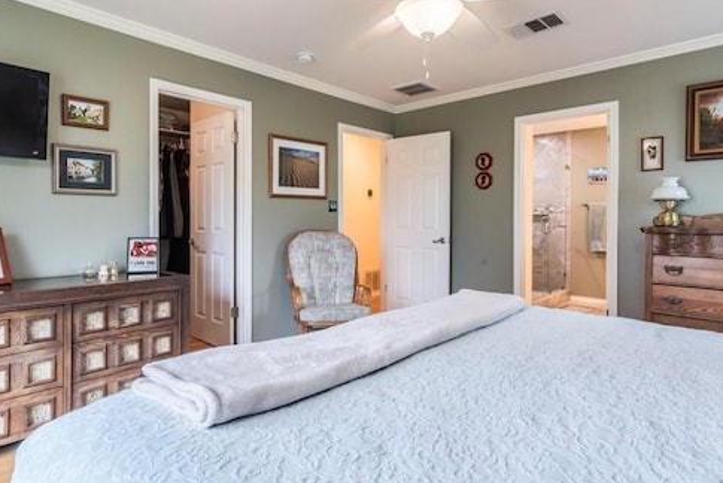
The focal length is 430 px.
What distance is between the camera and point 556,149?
5950mm

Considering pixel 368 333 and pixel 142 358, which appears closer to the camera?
pixel 368 333

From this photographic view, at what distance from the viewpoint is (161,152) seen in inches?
162

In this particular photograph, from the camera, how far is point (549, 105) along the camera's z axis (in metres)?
3.72

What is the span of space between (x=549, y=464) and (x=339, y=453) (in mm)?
378

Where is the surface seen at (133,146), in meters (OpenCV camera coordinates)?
(-1.54, -0.65, 2.93)

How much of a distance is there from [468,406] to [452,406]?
0.13ft

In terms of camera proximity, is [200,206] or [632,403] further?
[200,206]

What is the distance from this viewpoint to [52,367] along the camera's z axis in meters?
2.24

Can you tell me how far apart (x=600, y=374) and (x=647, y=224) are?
261cm

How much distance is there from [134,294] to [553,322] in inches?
86.8

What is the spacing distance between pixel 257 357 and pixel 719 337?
65.2 inches

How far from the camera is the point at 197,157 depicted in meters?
4.02

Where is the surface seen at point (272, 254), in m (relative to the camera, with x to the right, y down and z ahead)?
(-0.78, 0.10, 3.80)

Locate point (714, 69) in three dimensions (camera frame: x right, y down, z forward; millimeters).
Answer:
(2522, -1231, 2946)

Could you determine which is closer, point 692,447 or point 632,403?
point 692,447

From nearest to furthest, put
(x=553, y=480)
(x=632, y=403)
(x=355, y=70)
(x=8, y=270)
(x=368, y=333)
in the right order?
(x=553, y=480)
(x=632, y=403)
(x=368, y=333)
(x=8, y=270)
(x=355, y=70)

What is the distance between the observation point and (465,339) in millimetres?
1584

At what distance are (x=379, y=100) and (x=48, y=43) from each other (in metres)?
2.93

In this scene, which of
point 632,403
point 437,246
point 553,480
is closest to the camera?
point 553,480

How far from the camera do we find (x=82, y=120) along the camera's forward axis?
8.82ft

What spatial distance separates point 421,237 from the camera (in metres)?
4.51

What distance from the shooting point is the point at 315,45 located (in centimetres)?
312
